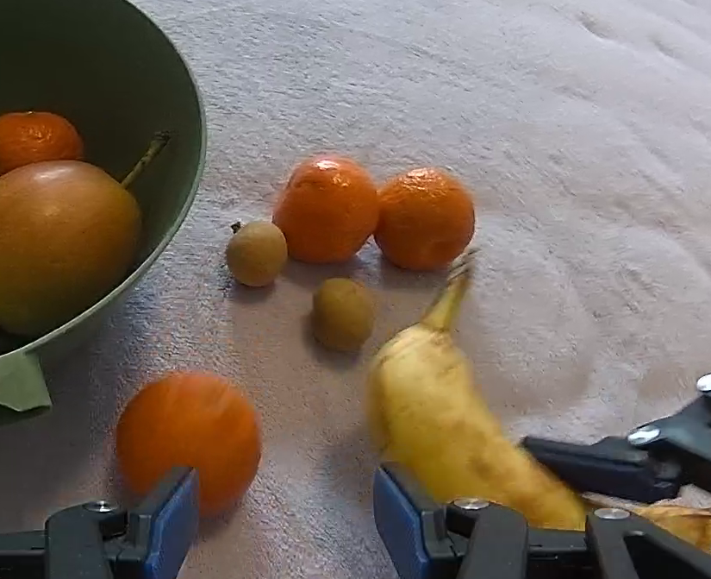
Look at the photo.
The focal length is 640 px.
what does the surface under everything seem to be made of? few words soft, fuzzy fabric
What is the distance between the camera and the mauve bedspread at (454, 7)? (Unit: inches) About 18.2in.
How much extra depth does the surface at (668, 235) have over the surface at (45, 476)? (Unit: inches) About 7.5in.
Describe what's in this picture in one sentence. Several orange citrus fruits, a banana and two small round tan fruits lie on a pale fuzzy cloth beside a green bowl-like container holding more fruit, with black and blue gripper parts along the bottom and right.
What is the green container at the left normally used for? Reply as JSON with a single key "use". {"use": "holding or draining food"}
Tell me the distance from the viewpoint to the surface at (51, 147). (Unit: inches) About 9.0in.
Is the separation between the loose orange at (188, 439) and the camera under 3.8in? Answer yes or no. No.
